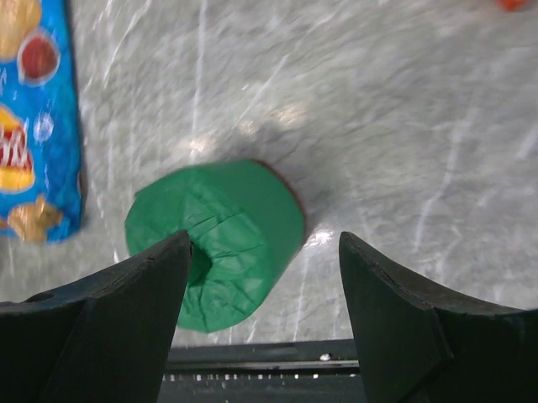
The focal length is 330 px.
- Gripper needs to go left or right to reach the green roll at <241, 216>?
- Left
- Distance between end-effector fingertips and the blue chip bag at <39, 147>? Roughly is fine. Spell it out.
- Thirteen inches
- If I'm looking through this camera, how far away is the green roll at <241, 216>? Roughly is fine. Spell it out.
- Eight inches
